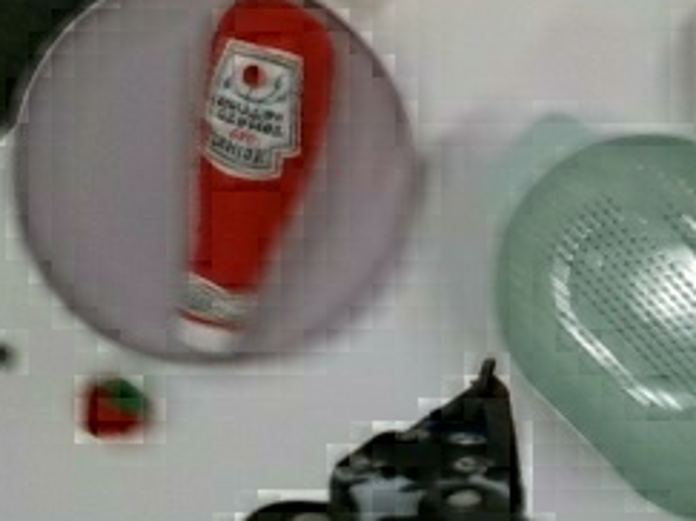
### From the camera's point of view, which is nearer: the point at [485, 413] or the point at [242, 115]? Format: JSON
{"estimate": "point at [485, 413]"}

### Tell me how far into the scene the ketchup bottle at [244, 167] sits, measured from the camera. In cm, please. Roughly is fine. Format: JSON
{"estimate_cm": 55}

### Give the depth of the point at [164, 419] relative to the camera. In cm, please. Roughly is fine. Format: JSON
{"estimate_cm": 60}

